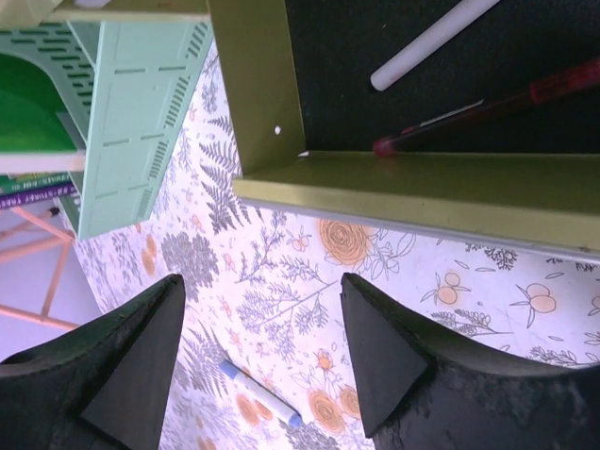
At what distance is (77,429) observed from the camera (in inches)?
2.43

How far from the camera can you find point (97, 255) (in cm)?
72.4

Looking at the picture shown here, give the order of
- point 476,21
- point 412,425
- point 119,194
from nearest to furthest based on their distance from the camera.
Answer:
point 412,425 < point 476,21 < point 119,194

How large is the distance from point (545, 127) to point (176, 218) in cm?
36.7

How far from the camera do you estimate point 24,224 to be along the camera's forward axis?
665 millimetres

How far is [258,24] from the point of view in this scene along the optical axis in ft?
0.73

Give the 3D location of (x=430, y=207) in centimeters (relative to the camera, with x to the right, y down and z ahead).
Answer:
(4.7, -0.6, 15.1)

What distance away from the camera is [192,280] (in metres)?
0.47

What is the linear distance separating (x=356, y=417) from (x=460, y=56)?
270mm

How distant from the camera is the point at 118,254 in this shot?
2.096 feet

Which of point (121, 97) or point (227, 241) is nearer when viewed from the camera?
point (121, 97)

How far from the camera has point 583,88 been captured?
14.9 cm

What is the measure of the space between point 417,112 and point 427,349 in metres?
0.15

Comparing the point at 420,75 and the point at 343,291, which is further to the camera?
the point at 420,75

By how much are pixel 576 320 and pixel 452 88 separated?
119mm

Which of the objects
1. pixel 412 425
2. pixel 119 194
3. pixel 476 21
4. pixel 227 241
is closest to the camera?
pixel 412 425

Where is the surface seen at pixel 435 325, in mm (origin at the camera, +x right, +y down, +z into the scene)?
(31, 23, 96)

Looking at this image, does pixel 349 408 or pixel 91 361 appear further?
pixel 349 408

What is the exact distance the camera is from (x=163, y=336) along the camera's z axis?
0.373ft

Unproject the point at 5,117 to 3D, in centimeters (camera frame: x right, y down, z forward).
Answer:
(-24.6, -9.0, 31.8)

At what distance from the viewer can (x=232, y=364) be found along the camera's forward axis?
1.495 feet

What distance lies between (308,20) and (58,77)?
0.26 m

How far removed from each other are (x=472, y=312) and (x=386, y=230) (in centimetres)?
6.6
